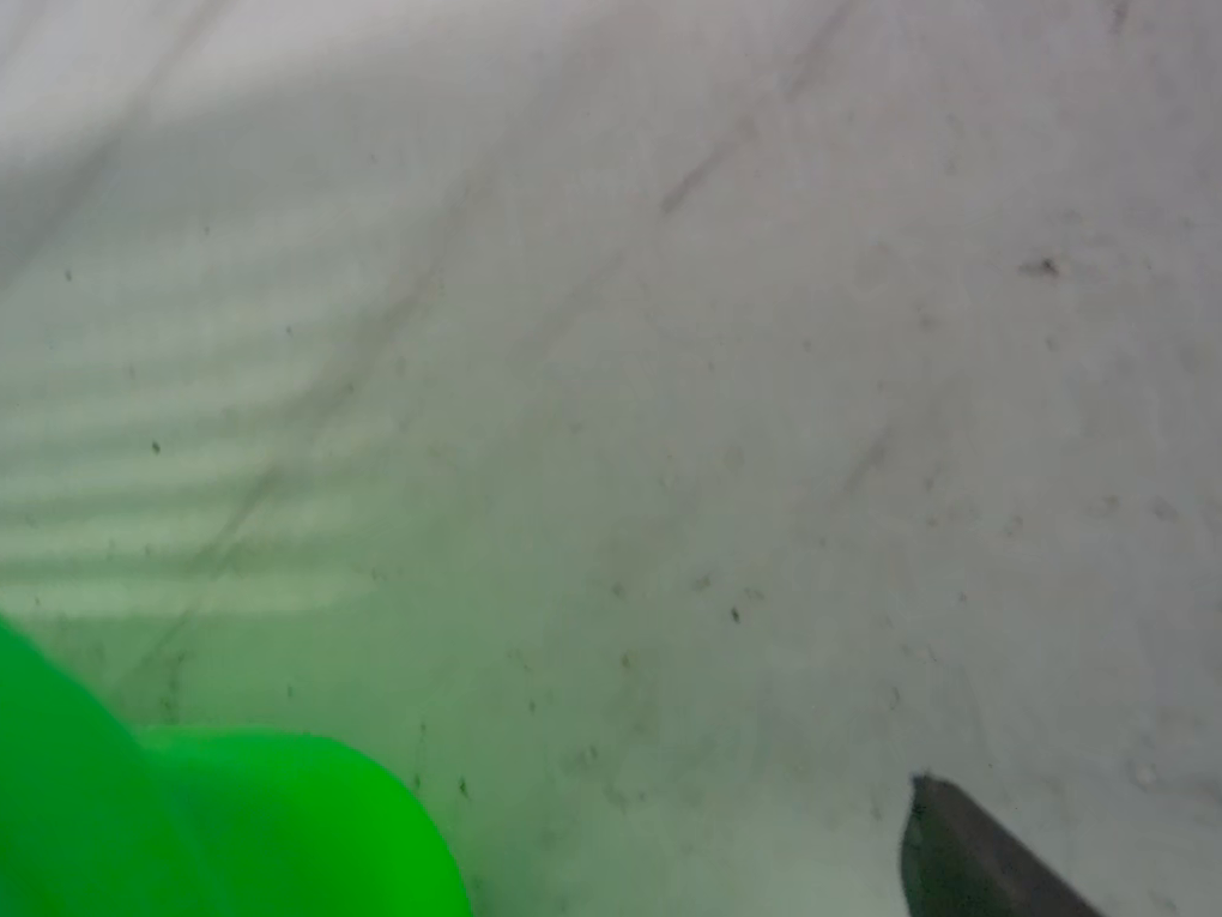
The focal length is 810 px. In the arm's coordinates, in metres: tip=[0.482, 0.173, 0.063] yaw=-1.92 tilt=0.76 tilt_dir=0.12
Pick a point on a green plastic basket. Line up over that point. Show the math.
Green plastic basket: pixel (139, 896)
Where the gripper would land: (625, 744)
Offset right in the picture: about -0.018 m
Offset up in the picture: about 0.004 m
Picture right, in the arm's axes = (cos(yaw), sin(yaw)) = (cos(-1.92), sin(-1.92)) = (-0.342, -0.940)
Picture up, in the arm's axes = (-sin(yaw), cos(yaw)) = (0.940, -0.342)
Move = offset right * picture right + offset up * picture up = -0.018 * (-0.342, -0.940) + 0.004 * (0.940, -0.342) = (0.010, 0.016) m
Target = tip + move = (0.482, 0.173) + (0.010, 0.016) = (0.492, 0.189) m
Distance to move = sqrt(0.010^2 + 0.016^2) = 0.019 m
Lined up to begin with (within 0.02 m)? 0.019 < 0.02, so yes
